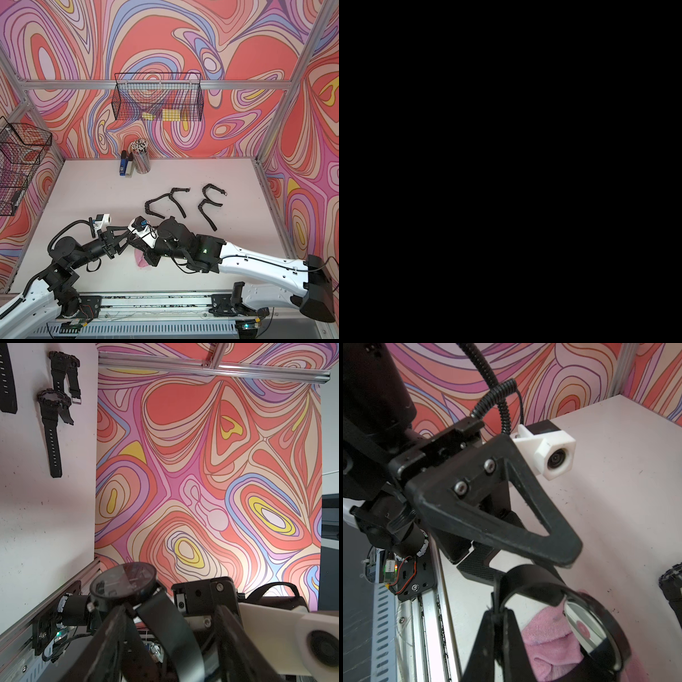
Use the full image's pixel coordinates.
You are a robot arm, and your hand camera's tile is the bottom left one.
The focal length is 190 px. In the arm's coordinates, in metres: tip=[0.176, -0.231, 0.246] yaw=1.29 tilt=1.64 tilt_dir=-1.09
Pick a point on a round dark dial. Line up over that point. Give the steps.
Round dark dial: at (124, 584)
Going straight down, the gripper lands at: (169, 617)
Gap right in the image ≈ -0.008 m
Gap up in the image ≈ -0.014 m, ignoring height (the point only appears above the landing spot because of the viewpoint)
Image right, in the arm's axes = (cos(yaw), sin(yaw)) = (cos(1.29), sin(1.29)) = (0.277, 0.961)
Image up, in the arm's axes = (-sin(yaw), cos(yaw)) = (-0.961, 0.277)
Move = gap right × image right + gap up × image up = -0.008 × (0.277, 0.961) + (-0.014) × (-0.961, 0.277) = (0.011, -0.012) m
New position = tip + move = (0.176, -0.231) + (0.011, -0.012) = (0.187, -0.243) m
Length of the move = √(0.011² + (-0.012)²) = 0.016 m
Already lined up (within 0.02 m)? 0.016 < 0.02, so yes
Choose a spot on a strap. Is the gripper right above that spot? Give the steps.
Strap: at (166, 631)
Going straight down, the gripper lands at: (169, 617)
Gap right in the image ≈ 0.000 m
Gap up in the image ≈ 0.006 m, ignoring height (the point only appears below the landing spot because of the viewpoint)
Image right, in the arm's axes = (cos(yaw), sin(yaw)) = (cos(1.29), sin(1.29)) = (0.277, 0.961)
Image up, in the arm's axes = (-sin(yaw), cos(yaw)) = (-0.961, 0.277)
Move = gap right × image right + gap up × image up = 0.000 × (0.277, 0.961) + 0.006 × (-0.961, 0.277) = (-0.006, 0.002) m
New position = tip + move = (0.176, -0.231) + (-0.006, 0.002) = (0.170, -0.229) m
Length of the move = √((-0.006)² + 0.002²) = 0.006 m
Lined up (within 0.02 m)? 0.006 < 0.02, so yes
